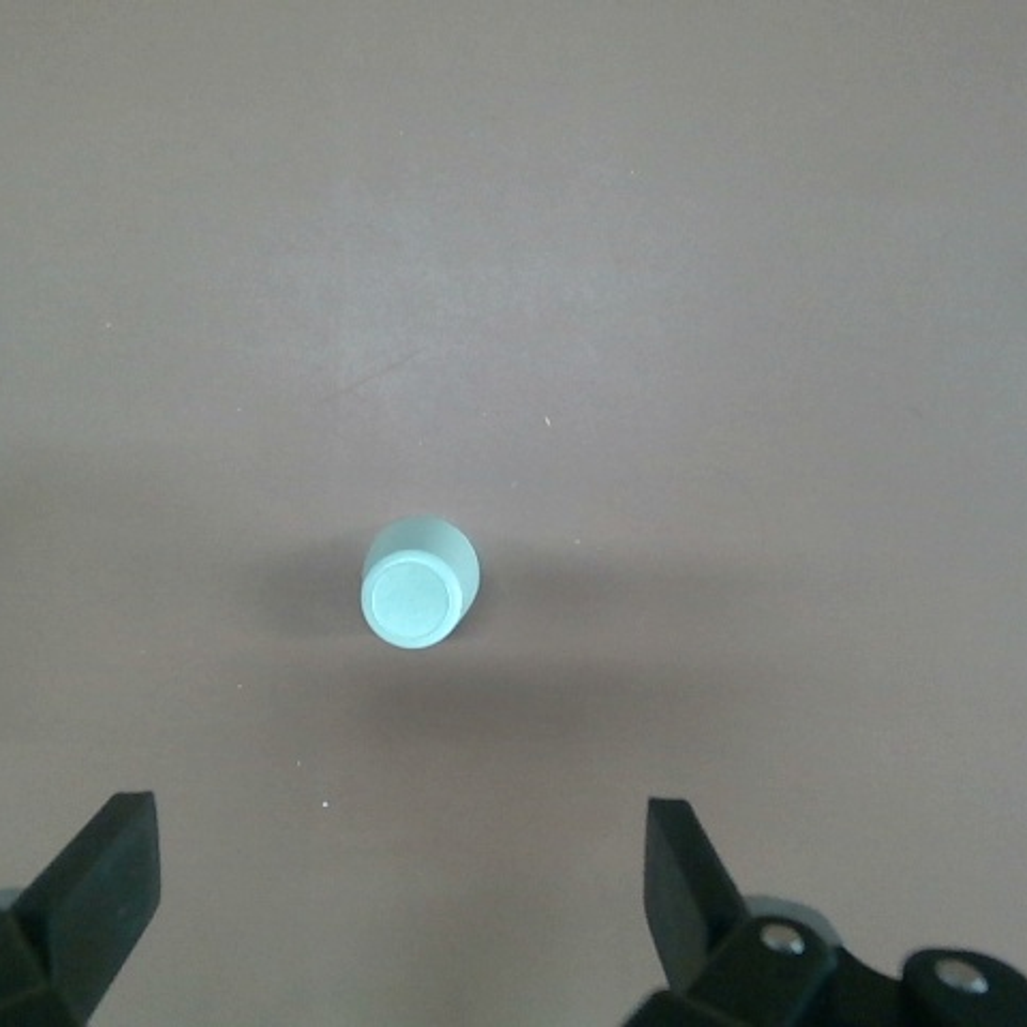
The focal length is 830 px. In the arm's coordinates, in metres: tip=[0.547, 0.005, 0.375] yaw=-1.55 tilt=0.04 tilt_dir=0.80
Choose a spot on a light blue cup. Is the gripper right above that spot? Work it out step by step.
Light blue cup: pixel (420, 589)
Spot straight below the gripper: (455, 576)
Offset right in the image ~ -0.019 m
Offset up in the image ~ -0.007 m
Image right, in the arm's axes = (cos(yaw), sin(yaw)) = (cos(-1.55), sin(-1.55)) = (0.021, -1.000)
Image up, in the arm's axes = (-sin(yaw), cos(yaw)) = (1.000, 0.021)
Move = offset right * image right + offset up * image up = -0.019 * (0.021, -1.000) + (-0.007) * (1.000, 0.021) = (-0.007, 0.019) m
Goal = tip + move = (0.547, 0.005) + (-0.007, 0.019) = (0.540, 0.024) m
Distance to move = sqrt((-0.007)**2 + 0.019**2) = 0.02025 m
Lined up (within 0.02 m)? 0.02025 >= 0.02, so no
